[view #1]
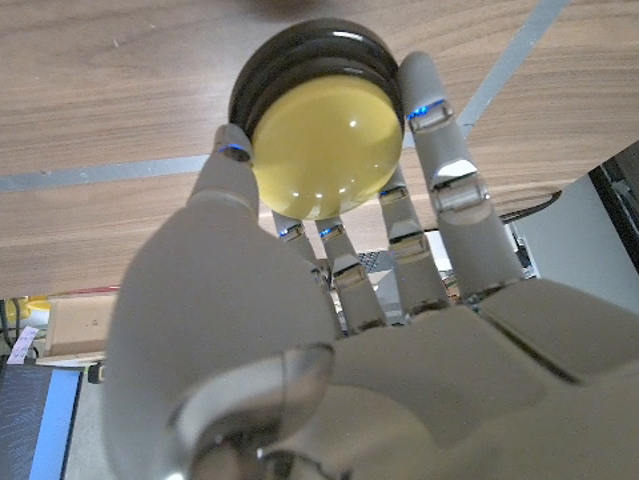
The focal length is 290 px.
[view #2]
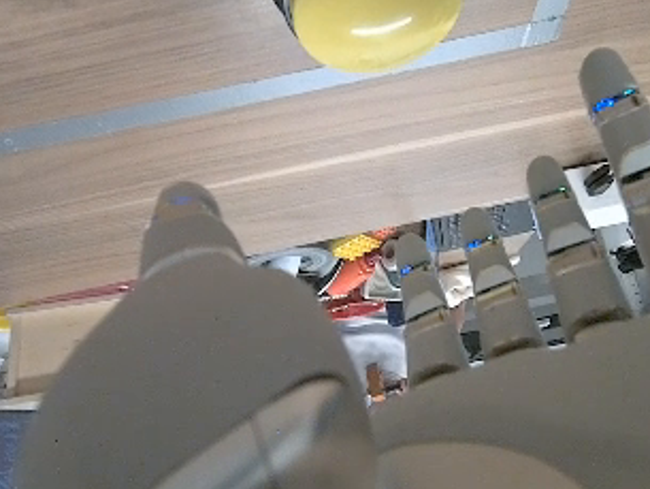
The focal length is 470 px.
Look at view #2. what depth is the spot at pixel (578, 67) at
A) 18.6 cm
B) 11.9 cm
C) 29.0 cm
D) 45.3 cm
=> C) 29.0 cm
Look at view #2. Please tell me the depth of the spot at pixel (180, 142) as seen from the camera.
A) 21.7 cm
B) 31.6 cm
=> B) 31.6 cm
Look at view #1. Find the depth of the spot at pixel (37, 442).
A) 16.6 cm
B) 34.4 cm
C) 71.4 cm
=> C) 71.4 cm
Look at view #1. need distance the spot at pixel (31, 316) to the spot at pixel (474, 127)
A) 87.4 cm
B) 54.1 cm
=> A) 87.4 cm
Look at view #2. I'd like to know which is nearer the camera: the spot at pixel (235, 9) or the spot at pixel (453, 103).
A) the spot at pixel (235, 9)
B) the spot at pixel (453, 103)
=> A) the spot at pixel (235, 9)
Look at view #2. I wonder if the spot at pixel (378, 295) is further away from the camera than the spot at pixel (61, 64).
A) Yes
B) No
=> A) Yes
